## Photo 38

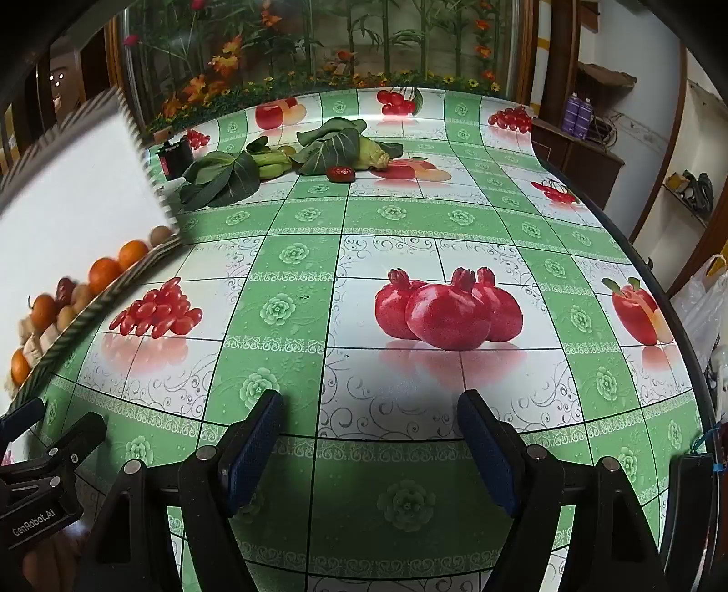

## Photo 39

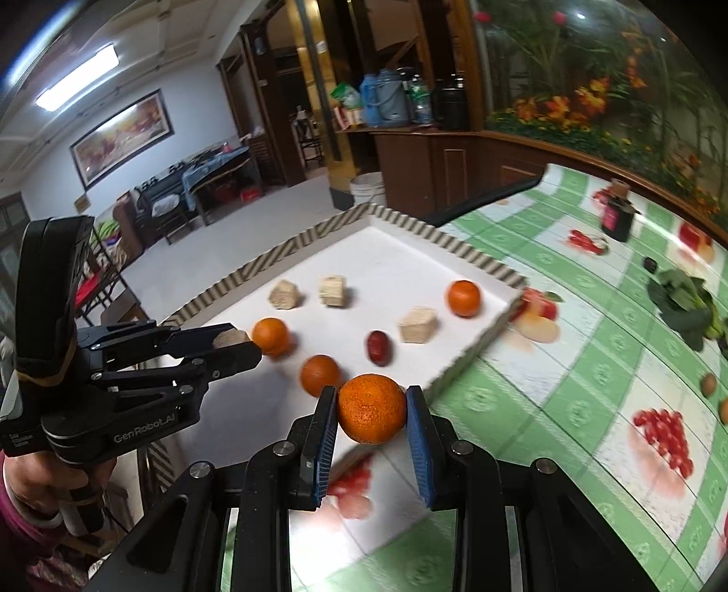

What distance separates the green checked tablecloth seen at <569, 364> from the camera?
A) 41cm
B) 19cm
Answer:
B
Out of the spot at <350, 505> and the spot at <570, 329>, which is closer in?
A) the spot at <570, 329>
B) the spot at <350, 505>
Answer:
B
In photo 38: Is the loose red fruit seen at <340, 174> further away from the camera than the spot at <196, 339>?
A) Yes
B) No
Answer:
A
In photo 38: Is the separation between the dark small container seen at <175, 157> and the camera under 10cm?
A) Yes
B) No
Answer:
B
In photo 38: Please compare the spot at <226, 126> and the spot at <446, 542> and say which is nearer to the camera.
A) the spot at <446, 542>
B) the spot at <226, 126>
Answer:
A
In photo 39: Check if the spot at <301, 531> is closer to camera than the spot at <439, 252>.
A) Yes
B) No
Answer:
A
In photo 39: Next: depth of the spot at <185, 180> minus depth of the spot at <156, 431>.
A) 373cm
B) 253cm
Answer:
B
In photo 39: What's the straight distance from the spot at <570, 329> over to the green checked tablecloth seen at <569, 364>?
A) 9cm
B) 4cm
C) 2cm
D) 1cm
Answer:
B
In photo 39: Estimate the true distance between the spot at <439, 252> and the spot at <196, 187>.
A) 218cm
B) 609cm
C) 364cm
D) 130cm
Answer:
C
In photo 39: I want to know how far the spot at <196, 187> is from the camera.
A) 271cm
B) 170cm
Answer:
A
